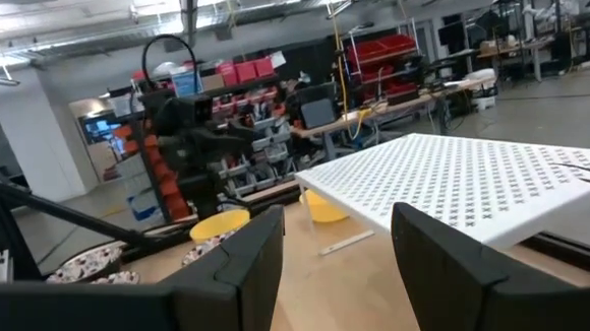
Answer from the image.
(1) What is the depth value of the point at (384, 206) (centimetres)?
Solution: Roughly 29.9 centimetres.
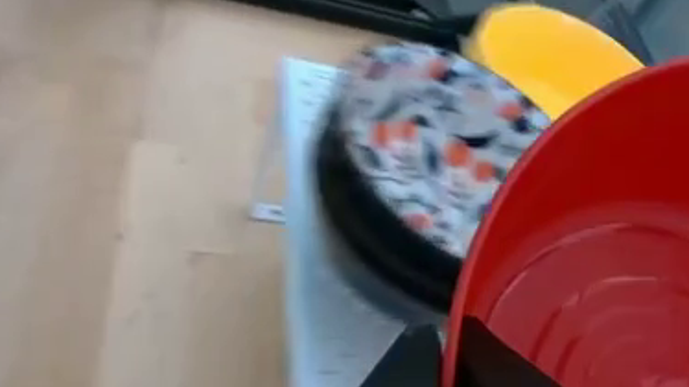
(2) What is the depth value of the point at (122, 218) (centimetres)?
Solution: Roughly 42.1 centimetres.
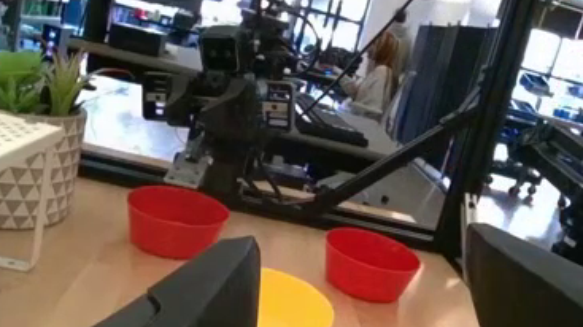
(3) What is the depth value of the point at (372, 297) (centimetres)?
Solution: Roughly 59.0 centimetres.
